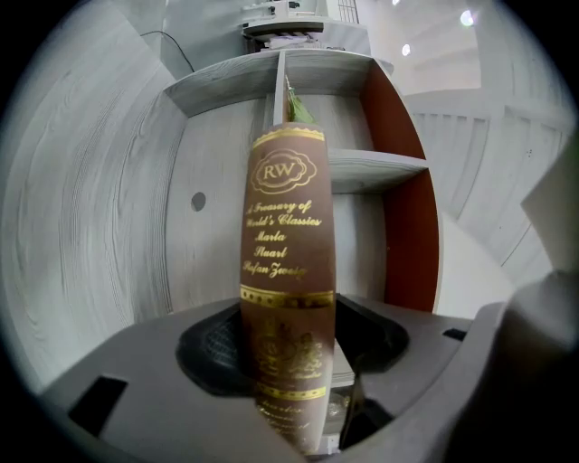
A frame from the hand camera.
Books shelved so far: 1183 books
Check which of pixel 360,117 and the book at 288,209 is farther from the camera. Pixel 360,117
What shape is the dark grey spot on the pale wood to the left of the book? Round
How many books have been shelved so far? So far, 1183 books have been shelved.
Not the pixel distance, the real one: how far is pixel 234,169 from the book at 288,209? Round it. 29 centimeters
Work out how much farther pixel 234,169 lies from the camera than pixel 406,306 does. Round it. 11 centimeters
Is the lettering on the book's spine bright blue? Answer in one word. No
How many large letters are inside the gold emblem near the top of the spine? Two letters
Distance of pixel 379,212 from the lens? Round it. 26 centimeters
